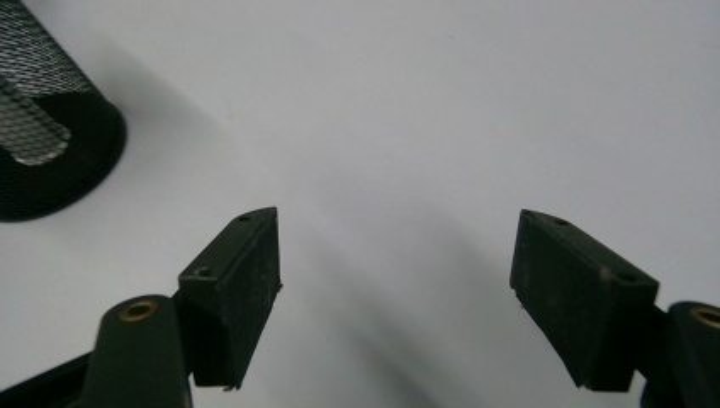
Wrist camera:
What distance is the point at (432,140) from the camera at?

19.1 cm or so.

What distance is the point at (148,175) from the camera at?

18.8 cm or so.

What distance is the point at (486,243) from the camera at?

16.2 cm or so.

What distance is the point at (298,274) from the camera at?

15.9 cm or so.

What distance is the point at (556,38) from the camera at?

22.5 cm or so.

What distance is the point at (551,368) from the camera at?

13.8 cm or so.

